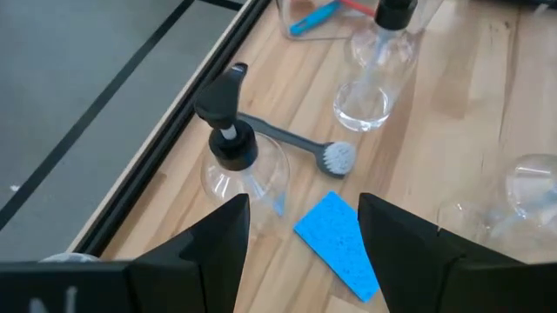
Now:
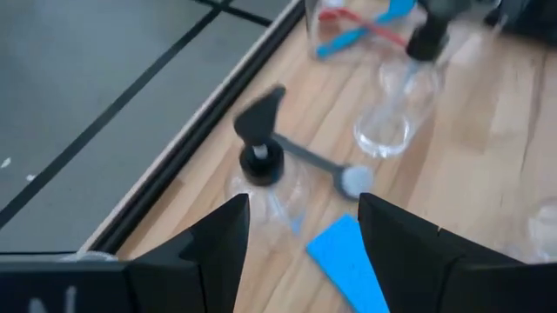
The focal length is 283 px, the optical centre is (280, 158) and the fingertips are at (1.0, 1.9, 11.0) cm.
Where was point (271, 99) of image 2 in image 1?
[233, 76]
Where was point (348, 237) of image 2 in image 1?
[335, 216]
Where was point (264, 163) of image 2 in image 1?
[234, 145]
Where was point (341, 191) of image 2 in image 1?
[324, 169]
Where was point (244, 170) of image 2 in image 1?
[215, 155]
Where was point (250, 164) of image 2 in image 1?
[220, 148]
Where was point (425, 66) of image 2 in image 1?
[396, 34]
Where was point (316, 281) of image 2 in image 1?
[306, 260]
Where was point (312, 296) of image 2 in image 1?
[304, 274]
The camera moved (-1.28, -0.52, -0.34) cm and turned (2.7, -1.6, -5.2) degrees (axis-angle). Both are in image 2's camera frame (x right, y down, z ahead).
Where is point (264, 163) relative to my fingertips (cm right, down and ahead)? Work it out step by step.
Same point in image 1: (234, 145)
Lens distortion: small
Without the rotation = (234, 145) rotated by (-2.7, 1.6, 5.2) degrees = (243, 155)
Disparity in x = 243 - 264 = -21 px
Pixels from centre = 243 - 280 = -37 px
Depth = (focal length * move right - pixels from centre * move ahead) / disparity = (283 * (-1.28) - (-37) * (-0.34)) / (-21) = (-362.24 - 12.58) / (-21) = -374.82 / (-21) = 17.8 cm
Right of the camera = (x - centre x) * depth / focal length = (264 - 280) * 17.8 / 283 = -1.0 cm
Down from the camera = (y - centre y) * depth / focal length = (163 - 158) * 17.8 / 283 = 0.3 cm
From the fingertips = (right, down, depth) - fingertips = (-1.0, 0.3, 17.8) - (1.0, 1.9, 11.0) = (-2.0, -1.6, 6.8) cm
Between the fingers? no
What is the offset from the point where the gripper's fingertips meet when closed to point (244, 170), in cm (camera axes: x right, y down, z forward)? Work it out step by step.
Same point in image 1: (215, 155)
Lens distortion: small
Without the rotation = (215, 155) rotated by (-2.7, 1.6, 5.2) degrees = (223, 163)
Disparity in x = 223 - 244 = -21 px
Pixels from centre = 223 - 280 = -57 px
Depth = (focal length * move right - pixels from centre * move ahead) / disparity = (283 * (-1.28) - (-57) * (-0.34)) / (-21) = (-362.24 - 19.38) / (-21) = -381.62 / (-21) = 18.2 cm
Right of the camera = (x - centre x) * depth / focal length = (244 - 280) * 18.2 / 283 = -2.3 cm
Down from the camera = (y - centre y) * depth / focal length = (170 - 158) * 18.2 / 283 = 0.8 cm
From the fingertips = (right, down, depth) - fingertips = (-2.3, 0.8, 18.2) - (1.0, 1.9, 11.0) = (-3.3, -1.1, 7.2) cm
Between the fingers? no
